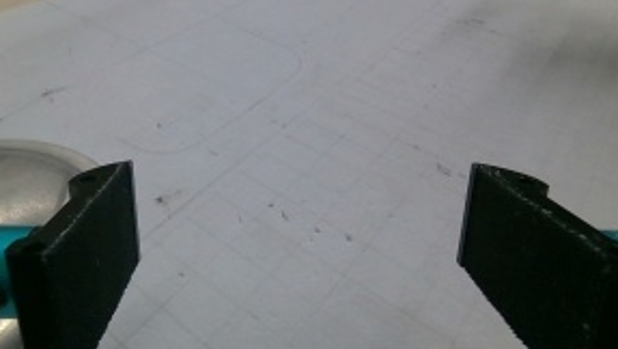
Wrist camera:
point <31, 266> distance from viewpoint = 6.3 centimetres
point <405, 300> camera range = 19.7 centimetres
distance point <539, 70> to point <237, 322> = 29.1 centimetres
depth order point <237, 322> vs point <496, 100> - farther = point <496, 100>
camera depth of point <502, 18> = 41.7 centimetres
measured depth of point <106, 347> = 16.5 centimetres
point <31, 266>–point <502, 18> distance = 43.4 centimetres
